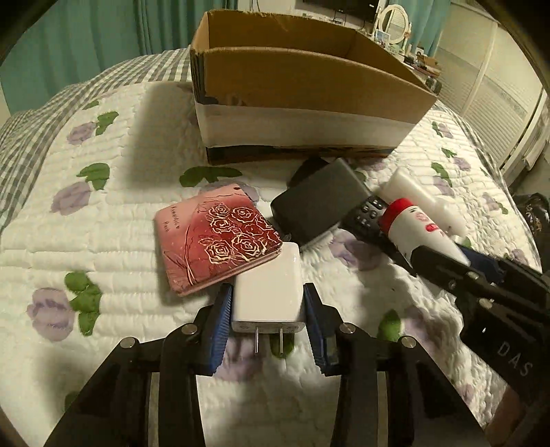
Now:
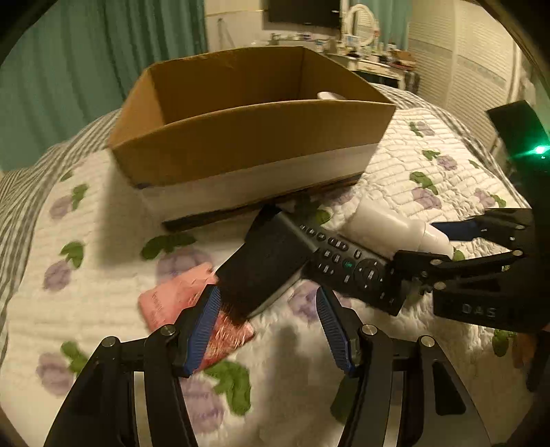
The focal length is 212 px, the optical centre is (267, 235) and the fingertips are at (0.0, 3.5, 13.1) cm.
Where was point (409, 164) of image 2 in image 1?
[431, 155]
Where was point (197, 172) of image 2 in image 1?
[261, 101]
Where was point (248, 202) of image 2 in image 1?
[298, 147]
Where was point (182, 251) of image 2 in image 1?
[227, 182]
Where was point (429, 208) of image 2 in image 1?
[445, 195]
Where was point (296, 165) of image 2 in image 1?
[346, 122]
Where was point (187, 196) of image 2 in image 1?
[245, 123]
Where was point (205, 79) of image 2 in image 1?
[258, 35]
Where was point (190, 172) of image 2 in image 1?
[254, 98]
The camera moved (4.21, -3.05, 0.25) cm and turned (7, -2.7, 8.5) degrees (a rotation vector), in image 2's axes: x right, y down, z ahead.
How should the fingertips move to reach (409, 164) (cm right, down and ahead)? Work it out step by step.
Same point in image 1: (431, 155)
Lens distortion: too large to triangulate
Depth by eye ≈ 22.6 cm
Right of the camera ≈ 19.2 cm
Down from the camera ≈ -9.6 cm
From the fingertips = (right, down, depth) − fingertips = (19.2, -9.6, 22.6) − (0.0, 3.5, 13.1) = (19.2, -13.1, 9.5) cm
Between the fingers? no
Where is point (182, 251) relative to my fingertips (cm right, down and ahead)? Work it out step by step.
Same point in image 1: (227, 182)
Lens distortion: small
With the camera's turn undone = (227, 182) rotated by (-7, 2.7, -8.5) degrees = (233, 215)
Parallax in x = 233 − 182 = 51 px
Pixels from centre = 233 − 267 = -34 px
Depth = (focal length × move right − pixels from centre × move ahead) / parallax = (212 × 4.21 − (-34) × 0.25) / 51 = (892.52 − (-8.5)) / 51 = 901.02 / 51 = 17.7 cm
Right of the camera ≈ -7.5 cm
Down from the camera ≈ 1.4 cm
From the fingertips = (right, down, depth) − fingertips = (-7.5, 1.4, 17.7) − (0.0, 3.5, 13.1) = (-7.5, -2.1, 4.6) cm
Between the fingers? no
